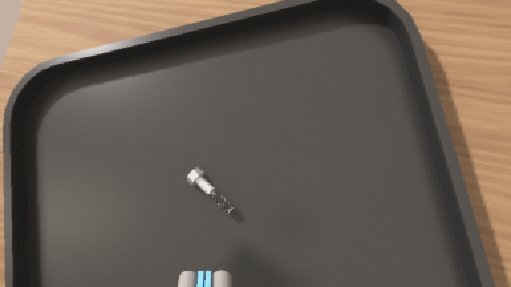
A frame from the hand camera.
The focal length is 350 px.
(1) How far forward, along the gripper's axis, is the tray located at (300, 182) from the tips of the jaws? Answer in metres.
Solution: 0.073 m
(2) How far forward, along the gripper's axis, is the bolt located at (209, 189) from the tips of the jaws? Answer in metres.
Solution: 0.073 m
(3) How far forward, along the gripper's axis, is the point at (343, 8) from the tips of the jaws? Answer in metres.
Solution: 0.133 m
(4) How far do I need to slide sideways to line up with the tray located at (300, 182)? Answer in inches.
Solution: 2.1 in to the right
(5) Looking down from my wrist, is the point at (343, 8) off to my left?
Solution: No
